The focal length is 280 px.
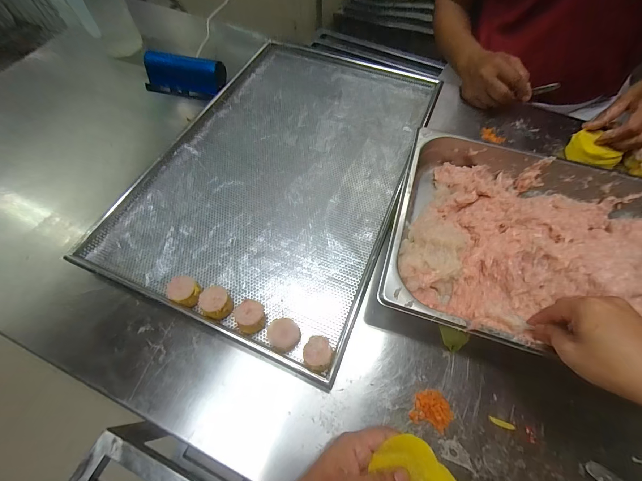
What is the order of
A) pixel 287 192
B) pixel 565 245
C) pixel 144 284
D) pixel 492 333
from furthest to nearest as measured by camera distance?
pixel 287 192 > pixel 144 284 > pixel 565 245 > pixel 492 333

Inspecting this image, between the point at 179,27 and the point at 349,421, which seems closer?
the point at 349,421

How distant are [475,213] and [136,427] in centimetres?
78.3

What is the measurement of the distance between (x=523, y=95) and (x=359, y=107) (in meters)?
0.32

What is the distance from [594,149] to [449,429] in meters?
0.54

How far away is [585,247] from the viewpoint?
353 mm

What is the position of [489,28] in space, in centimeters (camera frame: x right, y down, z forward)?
(39.5, -49.8, 66.2)

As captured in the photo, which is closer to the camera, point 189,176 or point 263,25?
point 189,176

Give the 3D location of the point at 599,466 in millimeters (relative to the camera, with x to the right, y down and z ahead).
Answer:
(316, 256, 320)

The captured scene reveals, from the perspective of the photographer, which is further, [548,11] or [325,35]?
[325,35]

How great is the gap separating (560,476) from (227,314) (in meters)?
0.44

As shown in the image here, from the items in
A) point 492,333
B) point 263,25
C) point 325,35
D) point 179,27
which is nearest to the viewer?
point 492,333

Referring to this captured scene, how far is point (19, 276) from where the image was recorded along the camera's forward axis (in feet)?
1.51

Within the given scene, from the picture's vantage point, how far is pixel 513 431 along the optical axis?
0.34 meters

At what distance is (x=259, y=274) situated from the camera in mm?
427

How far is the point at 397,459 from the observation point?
273mm

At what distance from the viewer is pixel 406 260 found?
16.09 inches

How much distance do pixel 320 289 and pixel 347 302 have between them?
0.145 ft

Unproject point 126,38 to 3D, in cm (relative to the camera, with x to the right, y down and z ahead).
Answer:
(-43.9, -45.5, 63.6)

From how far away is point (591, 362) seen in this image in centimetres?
25.8

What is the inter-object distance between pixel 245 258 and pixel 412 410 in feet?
1.00

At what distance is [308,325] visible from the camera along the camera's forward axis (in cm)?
39.2

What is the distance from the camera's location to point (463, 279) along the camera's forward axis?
39.1 cm
